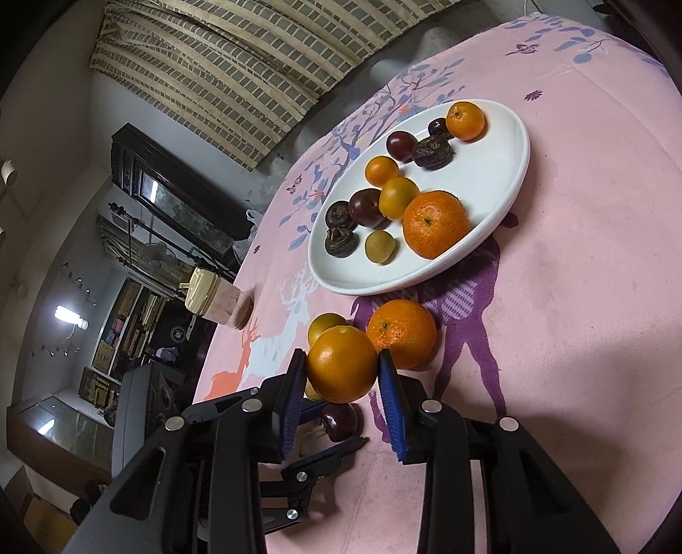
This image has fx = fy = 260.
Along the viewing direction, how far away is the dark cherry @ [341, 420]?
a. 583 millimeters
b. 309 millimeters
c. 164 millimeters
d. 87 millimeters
c
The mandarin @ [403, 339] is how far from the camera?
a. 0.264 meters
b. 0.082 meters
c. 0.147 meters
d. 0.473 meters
c
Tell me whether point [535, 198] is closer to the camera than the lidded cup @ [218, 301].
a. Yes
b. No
a
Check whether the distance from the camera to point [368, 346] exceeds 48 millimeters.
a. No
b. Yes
b
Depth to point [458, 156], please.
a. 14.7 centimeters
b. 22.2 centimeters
b
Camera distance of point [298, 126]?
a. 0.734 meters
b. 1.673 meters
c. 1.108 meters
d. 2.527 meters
c
